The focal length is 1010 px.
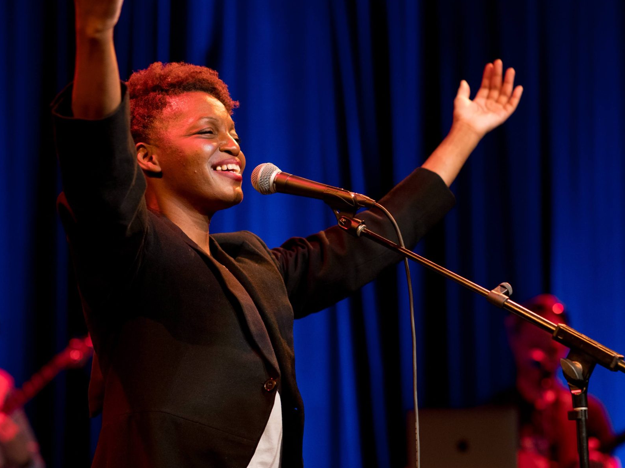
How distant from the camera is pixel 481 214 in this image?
15.3ft

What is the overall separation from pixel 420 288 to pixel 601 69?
138cm

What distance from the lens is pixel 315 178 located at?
461 centimetres

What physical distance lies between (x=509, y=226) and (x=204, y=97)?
287 cm

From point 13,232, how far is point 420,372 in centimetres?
190

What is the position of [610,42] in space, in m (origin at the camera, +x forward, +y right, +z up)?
(4.82, 1.43, 0.92)

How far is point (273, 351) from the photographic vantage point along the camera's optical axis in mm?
1778

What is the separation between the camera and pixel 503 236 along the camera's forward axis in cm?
470

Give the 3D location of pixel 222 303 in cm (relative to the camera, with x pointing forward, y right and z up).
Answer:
(175, -16, -12)

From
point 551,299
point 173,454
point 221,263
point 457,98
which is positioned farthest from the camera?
point 551,299

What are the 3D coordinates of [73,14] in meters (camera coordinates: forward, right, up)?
(4.55, -1.08, 0.99)

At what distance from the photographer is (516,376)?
456cm

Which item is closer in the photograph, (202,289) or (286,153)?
(202,289)

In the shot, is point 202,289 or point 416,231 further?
point 416,231

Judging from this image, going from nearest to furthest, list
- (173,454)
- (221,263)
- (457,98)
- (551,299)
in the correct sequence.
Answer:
(173,454), (221,263), (457,98), (551,299)

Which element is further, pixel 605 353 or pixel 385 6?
pixel 385 6

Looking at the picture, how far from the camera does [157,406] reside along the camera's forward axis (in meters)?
1.62

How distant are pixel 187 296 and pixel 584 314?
3.31m

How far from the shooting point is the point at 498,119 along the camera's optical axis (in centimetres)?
245

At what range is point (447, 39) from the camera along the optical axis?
4757mm

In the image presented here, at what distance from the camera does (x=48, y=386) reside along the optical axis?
14.4 ft

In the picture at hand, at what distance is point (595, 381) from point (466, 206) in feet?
3.36

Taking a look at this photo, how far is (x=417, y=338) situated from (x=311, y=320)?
1.58ft
